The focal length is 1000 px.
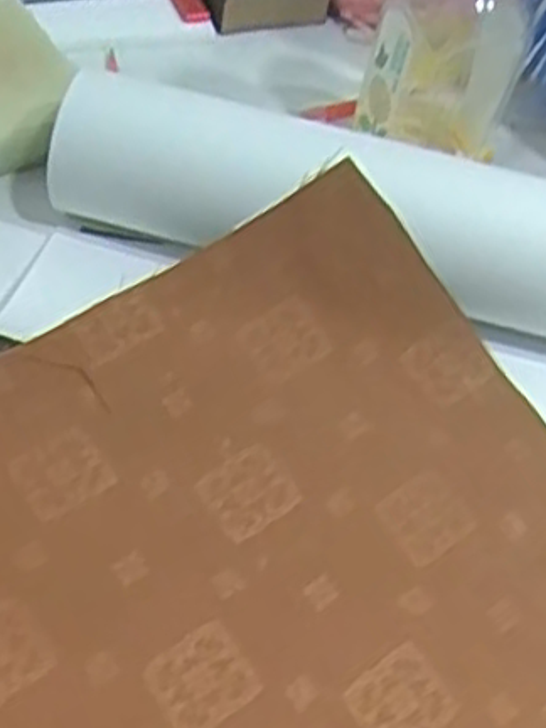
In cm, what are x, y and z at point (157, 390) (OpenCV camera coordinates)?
(-4.5, 1.0, 38.8)

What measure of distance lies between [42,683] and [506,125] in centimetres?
39.4

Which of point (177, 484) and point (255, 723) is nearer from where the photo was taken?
point (255, 723)

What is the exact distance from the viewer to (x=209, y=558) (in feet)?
1.161

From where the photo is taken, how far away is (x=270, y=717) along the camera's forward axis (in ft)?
1.089

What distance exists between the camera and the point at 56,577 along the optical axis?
0.344 meters

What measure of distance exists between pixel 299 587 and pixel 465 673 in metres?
0.065

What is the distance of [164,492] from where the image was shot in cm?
36.6

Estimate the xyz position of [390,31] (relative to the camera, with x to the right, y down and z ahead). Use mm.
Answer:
(53, -151, 464)

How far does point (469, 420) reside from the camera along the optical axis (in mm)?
411

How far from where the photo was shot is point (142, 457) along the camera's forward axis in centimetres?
37.1

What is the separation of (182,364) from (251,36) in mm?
263

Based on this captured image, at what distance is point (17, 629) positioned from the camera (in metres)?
0.330

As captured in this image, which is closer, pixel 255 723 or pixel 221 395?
pixel 255 723

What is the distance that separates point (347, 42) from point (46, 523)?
371 mm

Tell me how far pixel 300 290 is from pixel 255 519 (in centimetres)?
10.4

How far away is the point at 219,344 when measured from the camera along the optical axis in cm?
40.5

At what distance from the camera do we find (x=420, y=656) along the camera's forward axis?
1.157ft

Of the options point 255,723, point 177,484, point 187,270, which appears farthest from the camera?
point 187,270

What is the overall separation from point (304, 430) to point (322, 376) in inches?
1.02

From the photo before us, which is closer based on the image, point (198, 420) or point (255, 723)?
point (255, 723)

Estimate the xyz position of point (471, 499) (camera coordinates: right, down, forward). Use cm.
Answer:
(7.6, 5.3, 39.2)

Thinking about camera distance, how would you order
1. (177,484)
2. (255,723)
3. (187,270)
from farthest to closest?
(187,270) → (177,484) → (255,723)
